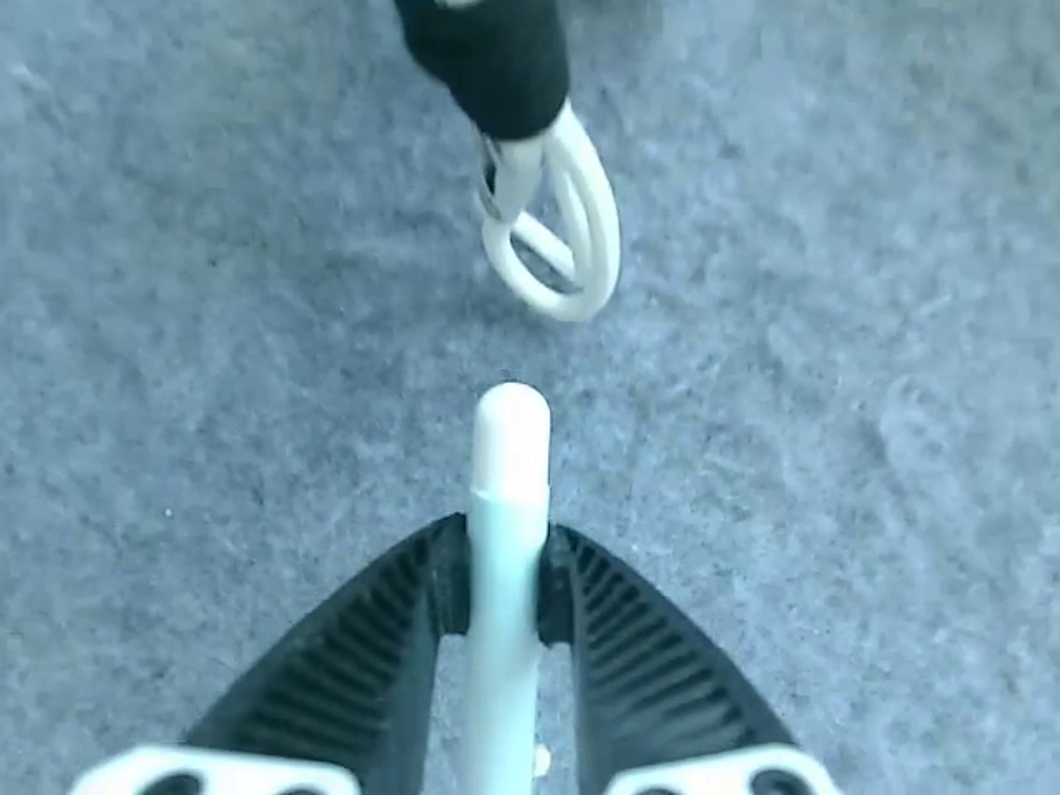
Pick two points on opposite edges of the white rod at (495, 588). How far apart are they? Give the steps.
True size ≈ 1.0 cm
Edges: (472, 588), (535, 589)
Size in the image = sqrt((535 - 472)^2 + (589 - 588)^2) = 63 px
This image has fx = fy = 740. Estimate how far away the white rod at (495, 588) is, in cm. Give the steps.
Depth = focal length * true size / size in the image = 740 * 1.0 / 63 = 11.7 cm
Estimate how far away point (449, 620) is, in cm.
11.7
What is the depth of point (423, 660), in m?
0.10
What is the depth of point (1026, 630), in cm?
18.6
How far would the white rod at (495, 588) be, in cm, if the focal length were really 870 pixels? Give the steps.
Depth = focal length * true size / size in the image = 870 * 1.0 / 63 = 13.8 cm
